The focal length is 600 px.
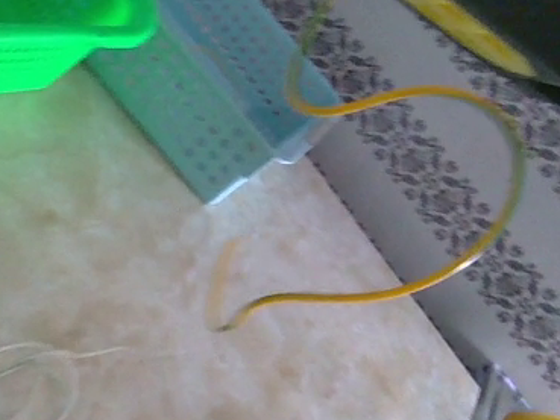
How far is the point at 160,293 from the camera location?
1.334ft

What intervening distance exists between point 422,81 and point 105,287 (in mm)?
478

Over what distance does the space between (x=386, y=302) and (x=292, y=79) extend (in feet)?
0.827

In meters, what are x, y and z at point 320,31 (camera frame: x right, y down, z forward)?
(0.048, -0.217, 0.744)

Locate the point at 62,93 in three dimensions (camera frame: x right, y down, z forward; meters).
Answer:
(-0.168, -0.091, 0.448)

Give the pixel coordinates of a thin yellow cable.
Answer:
[402, 293]

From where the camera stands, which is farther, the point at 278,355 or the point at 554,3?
the point at 278,355

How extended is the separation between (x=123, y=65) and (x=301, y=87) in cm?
21.7

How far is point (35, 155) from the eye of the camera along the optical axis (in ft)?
1.281

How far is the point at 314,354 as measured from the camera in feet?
1.640

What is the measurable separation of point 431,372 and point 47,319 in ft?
1.408

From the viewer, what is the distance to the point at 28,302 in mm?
324

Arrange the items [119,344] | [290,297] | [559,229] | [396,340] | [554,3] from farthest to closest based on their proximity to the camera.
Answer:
[559,229]
[396,340]
[290,297]
[119,344]
[554,3]

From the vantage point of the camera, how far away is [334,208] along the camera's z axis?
0.681m

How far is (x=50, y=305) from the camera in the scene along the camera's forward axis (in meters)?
0.334

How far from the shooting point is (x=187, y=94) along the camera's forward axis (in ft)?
1.518

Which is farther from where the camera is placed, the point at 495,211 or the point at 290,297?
the point at 495,211

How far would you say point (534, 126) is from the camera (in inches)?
26.72
